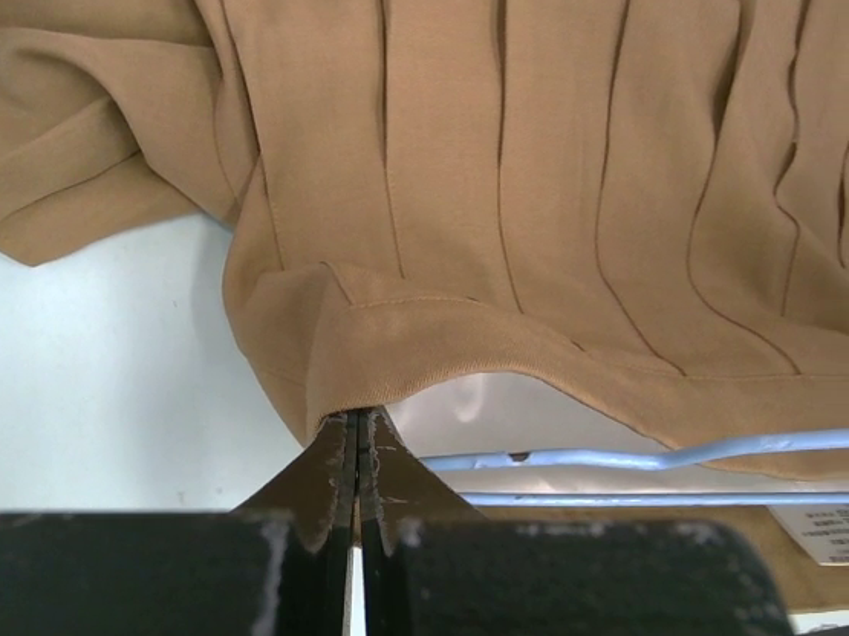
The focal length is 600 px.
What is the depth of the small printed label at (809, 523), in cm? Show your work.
Real size ≈ 1.9 cm
Edges: (809, 506), (809, 554)
Size in pixels = 554 - 506 = 48 px
Distance from the camera = focal length * real size / size in pixels = 600 * 1.9 / 48 = 23.8 cm
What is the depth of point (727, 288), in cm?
27.0
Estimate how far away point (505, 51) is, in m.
0.24
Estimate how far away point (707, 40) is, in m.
0.26
